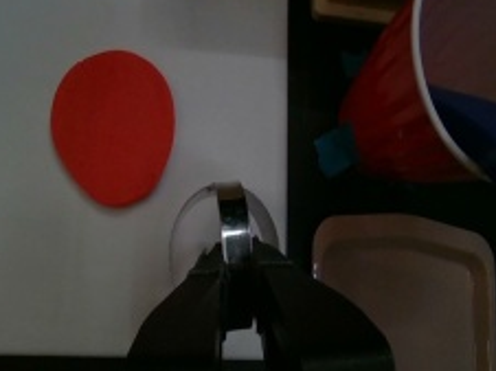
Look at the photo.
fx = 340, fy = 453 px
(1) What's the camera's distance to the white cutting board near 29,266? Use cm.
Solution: 21.3 cm.
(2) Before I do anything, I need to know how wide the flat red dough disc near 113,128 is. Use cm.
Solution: 7.7 cm.
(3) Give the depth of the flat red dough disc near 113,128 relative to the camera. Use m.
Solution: 0.218 m.
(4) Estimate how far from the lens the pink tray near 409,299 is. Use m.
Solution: 0.240 m.
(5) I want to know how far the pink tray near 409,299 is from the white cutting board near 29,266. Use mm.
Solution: 255 mm.
